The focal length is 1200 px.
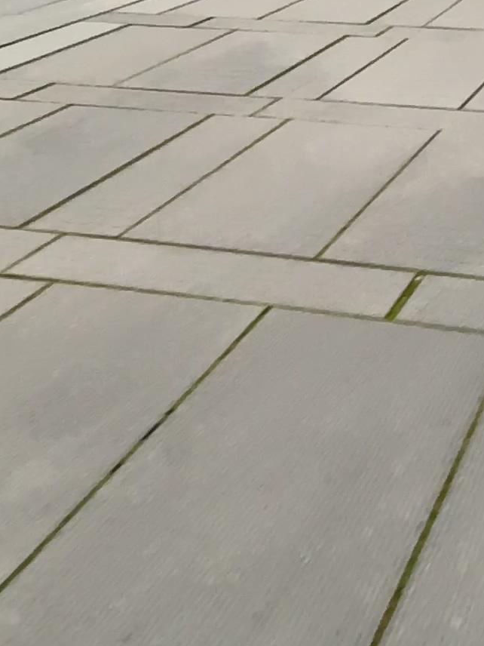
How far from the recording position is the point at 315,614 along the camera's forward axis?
92.2 inches

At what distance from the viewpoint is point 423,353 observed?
3.34 metres

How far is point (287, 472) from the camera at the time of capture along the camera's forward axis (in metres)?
2.80

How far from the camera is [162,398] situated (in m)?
3.17

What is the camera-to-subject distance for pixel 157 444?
295cm

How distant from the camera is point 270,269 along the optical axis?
396 centimetres

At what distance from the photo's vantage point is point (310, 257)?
13.2 ft

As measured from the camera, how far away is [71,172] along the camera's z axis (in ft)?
16.1

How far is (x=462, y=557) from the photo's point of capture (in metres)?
2.47
